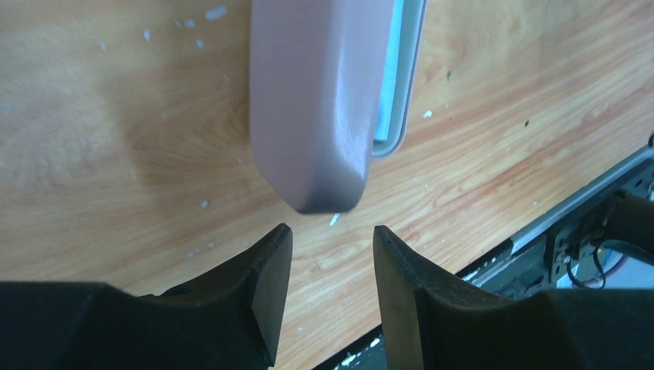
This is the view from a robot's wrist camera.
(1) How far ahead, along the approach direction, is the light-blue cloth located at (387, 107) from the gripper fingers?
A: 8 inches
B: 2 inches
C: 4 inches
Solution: B
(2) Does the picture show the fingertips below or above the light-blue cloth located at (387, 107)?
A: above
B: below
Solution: B
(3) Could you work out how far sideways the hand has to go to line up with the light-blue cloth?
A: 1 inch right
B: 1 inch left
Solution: A
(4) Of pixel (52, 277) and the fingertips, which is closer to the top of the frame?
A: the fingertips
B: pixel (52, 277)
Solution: A
